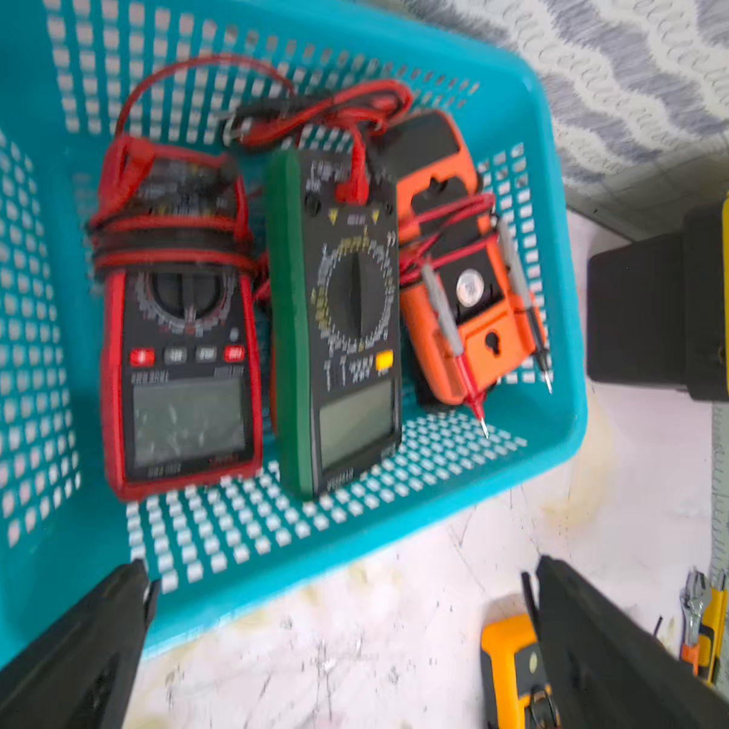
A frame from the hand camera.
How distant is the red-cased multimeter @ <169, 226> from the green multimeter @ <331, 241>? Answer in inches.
3.2 inches
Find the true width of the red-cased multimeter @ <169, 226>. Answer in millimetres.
73 millimetres
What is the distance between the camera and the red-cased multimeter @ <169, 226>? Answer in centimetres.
20.2 centimetres
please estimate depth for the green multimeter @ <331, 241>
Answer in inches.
7.9 inches
